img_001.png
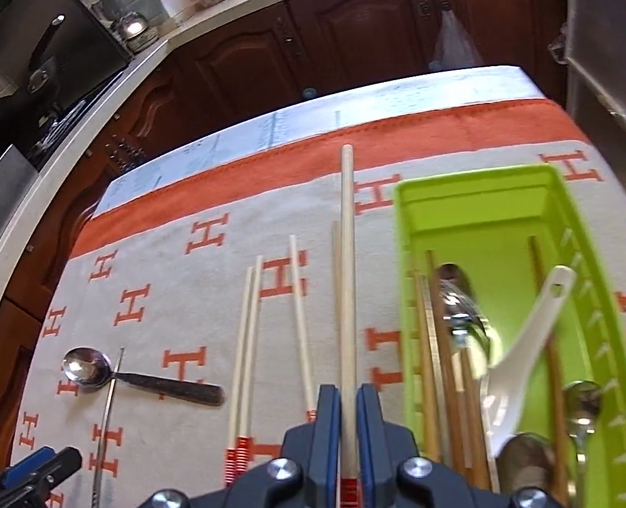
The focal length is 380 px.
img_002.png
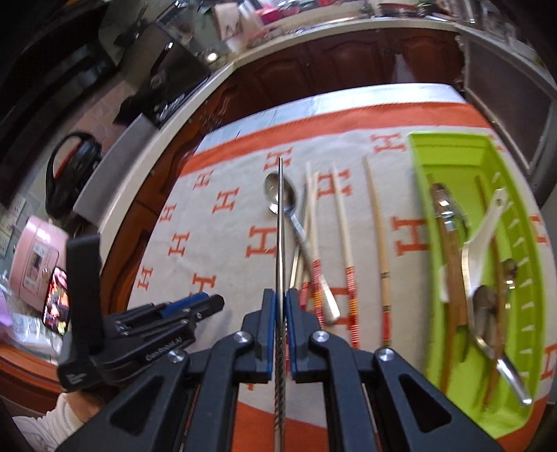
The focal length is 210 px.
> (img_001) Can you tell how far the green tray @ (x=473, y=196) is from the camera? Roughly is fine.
About 24 cm.
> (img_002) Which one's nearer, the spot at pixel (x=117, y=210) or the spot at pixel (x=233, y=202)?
The spot at pixel (x=233, y=202) is the nearer one.
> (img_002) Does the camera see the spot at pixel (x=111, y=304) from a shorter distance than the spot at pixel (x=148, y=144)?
Yes.
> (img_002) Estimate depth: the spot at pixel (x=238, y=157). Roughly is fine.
Around 39 cm.
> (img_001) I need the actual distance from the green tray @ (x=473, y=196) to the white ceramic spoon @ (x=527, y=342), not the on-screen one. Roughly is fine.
Around 11 cm, point to point.
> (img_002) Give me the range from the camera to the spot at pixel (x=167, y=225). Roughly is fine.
Estimated at 39 cm.
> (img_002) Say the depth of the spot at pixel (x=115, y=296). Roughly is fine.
I'd estimate 39 cm.
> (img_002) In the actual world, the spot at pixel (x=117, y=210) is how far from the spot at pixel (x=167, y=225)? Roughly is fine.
My estimate is 16 cm.
